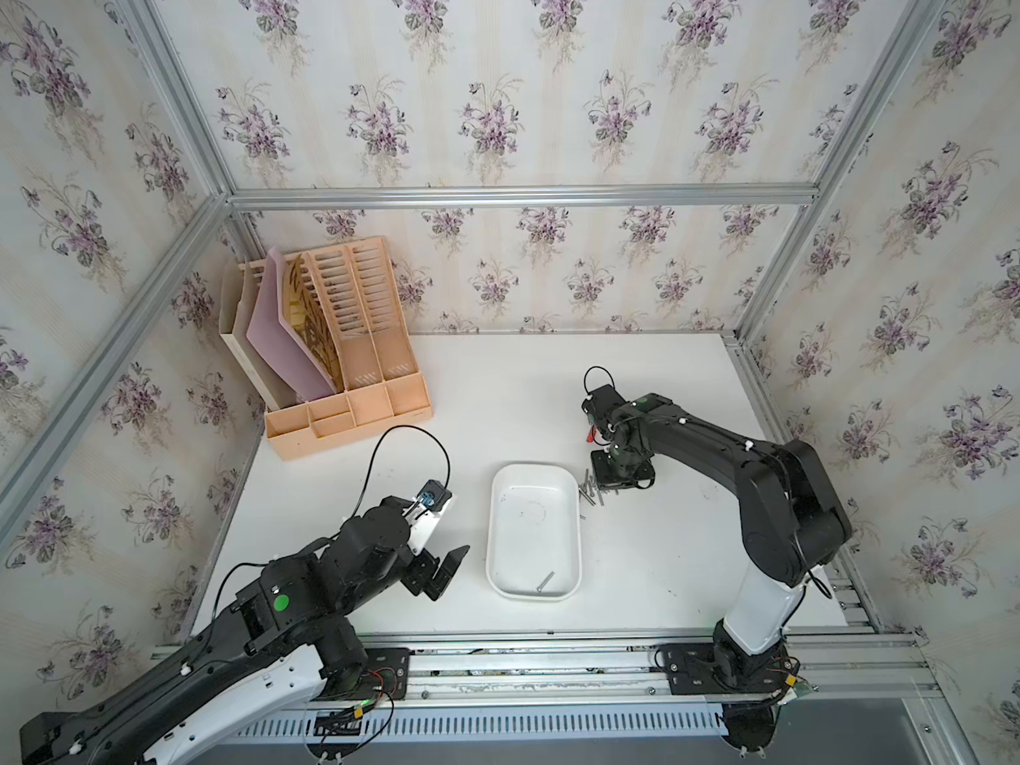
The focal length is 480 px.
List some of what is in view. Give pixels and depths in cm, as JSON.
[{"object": "pink folder", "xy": [301, 374], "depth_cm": 93.5}, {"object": "aluminium mounting rail", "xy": [493, 674], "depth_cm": 76.0}, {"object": "beige desk file organizer", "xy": [346, 299], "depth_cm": 112.0}]
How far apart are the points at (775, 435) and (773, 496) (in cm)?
67.4
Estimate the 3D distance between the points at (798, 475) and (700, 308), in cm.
78.3
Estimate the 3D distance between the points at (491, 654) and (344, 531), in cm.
42.8
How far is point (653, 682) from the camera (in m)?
0.745
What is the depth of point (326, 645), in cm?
64.6
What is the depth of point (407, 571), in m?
0.600
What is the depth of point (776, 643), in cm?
64.7
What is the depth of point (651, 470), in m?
0.829
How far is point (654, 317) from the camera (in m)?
1.246
